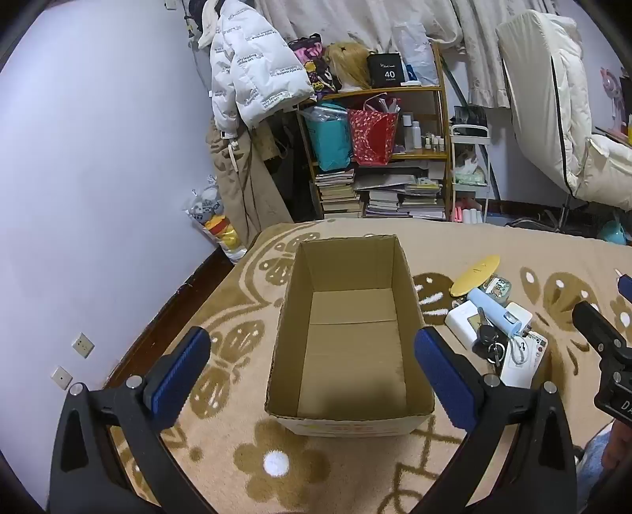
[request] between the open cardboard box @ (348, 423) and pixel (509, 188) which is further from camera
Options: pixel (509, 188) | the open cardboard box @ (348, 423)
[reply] pixel (509, 188)
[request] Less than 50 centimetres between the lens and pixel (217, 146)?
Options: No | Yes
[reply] No
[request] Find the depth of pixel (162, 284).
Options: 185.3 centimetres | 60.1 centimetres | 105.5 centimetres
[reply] 105.5 centimetres
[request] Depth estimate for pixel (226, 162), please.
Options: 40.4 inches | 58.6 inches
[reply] 40.4 inches
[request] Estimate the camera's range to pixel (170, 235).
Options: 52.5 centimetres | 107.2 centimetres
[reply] 107.2 centimetres
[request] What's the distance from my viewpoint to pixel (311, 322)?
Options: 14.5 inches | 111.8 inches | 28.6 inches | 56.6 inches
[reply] 14.5 inches
